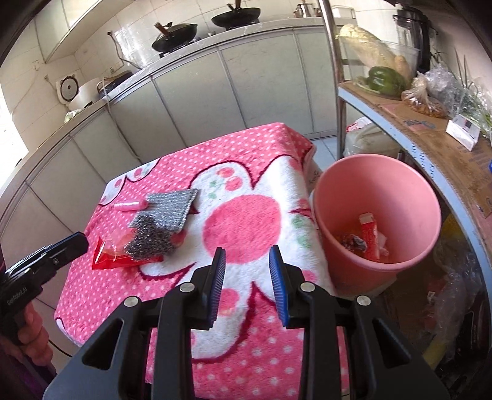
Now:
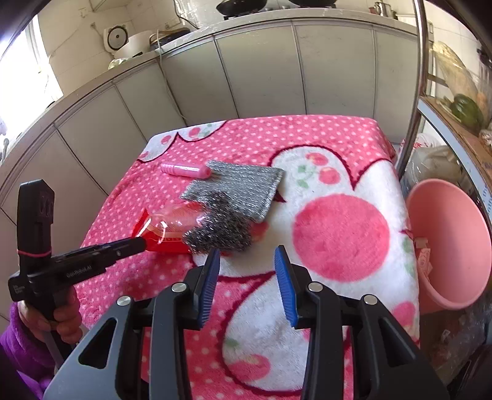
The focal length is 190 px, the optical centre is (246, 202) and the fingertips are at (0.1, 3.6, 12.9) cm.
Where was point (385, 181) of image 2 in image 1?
[280, 173]
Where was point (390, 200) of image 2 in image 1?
[283, 188]
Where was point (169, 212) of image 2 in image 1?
[121, 239]
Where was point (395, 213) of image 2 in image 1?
[286, 198]
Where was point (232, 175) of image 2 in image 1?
[162, 202]
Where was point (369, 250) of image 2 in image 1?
[263, 234]
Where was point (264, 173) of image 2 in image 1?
[183, 195]
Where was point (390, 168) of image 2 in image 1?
[287, 161]
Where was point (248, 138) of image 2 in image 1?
[176, 169]
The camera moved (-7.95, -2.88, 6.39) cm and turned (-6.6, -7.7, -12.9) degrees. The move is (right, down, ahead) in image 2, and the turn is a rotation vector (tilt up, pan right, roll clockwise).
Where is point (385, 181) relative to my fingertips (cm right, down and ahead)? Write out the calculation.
Same point in image 1: (280, 173)
Lens distortion: too large to triangulate
Depth ≈ 19.2 cm
Right of the camera ≈ 17.5 cm
Down from the camera ≈ -2.7 cm
Offset = (right, down, depth) - fingertips = (17.5, -2.7, 19.2) - (0.1, 3.6, 12.9) = (17.4, -6.3, 6.3) cm
Between the fingers? no
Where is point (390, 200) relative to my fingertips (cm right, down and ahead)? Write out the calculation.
Same point in image 1: (283, 188)
Lens distortion: too large to triangulate
Depth ≈ 17.4 cm
Right of the camera ≈ 16.7 cm
Down from the camera ≈ -0.2 cm
Offset = (right, down, depth) - fingertips = (16.7, -0.2, 17.4) - (0.1, 3.6, 12.9) = (16.6, -3.8, 4.5) cm
Between the fingers? no
